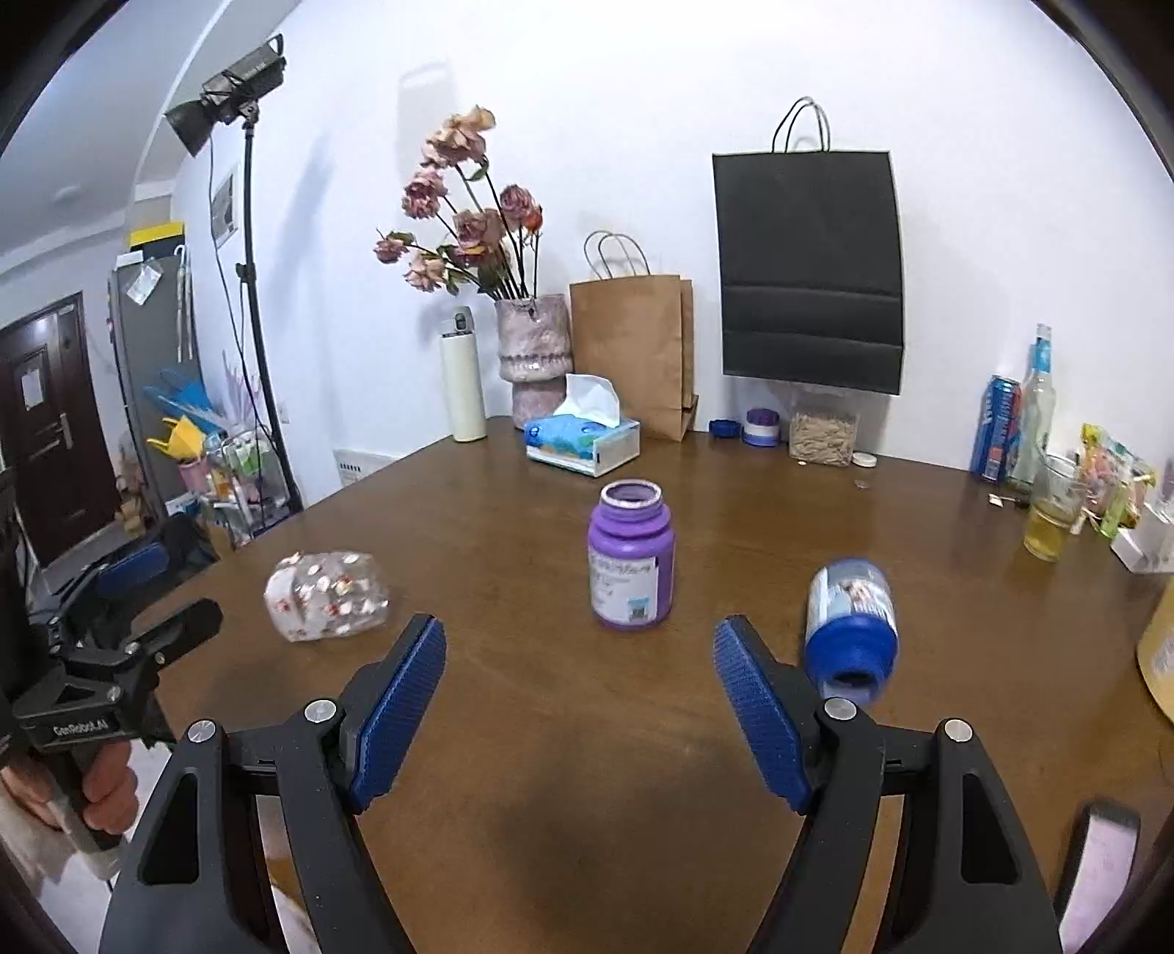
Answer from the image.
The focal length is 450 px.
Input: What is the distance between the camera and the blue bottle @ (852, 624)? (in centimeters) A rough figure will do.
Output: approx. 22 centimeters
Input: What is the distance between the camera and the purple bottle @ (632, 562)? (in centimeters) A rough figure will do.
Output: approx. 29 centimeters
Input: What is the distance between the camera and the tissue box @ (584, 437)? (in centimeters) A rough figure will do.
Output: approx. 58 centimeters
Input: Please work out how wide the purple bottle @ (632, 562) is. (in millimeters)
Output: approx. 59 millimeters
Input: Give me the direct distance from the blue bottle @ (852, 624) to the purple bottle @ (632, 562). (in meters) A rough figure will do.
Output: approx. 0.15 meters
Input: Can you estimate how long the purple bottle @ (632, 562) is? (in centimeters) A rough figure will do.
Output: approx. 11 centimeters
